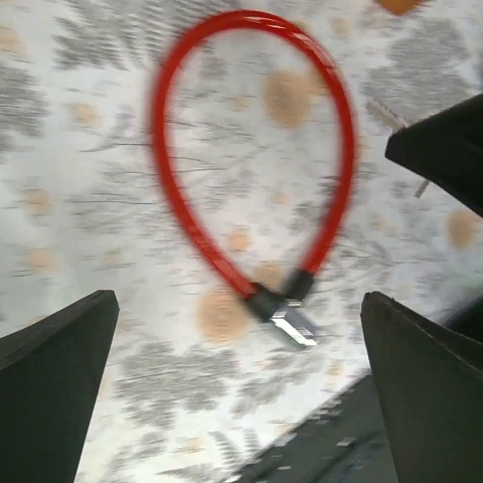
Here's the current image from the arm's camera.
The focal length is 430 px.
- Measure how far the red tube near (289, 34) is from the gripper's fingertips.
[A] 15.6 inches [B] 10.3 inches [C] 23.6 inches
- [B]
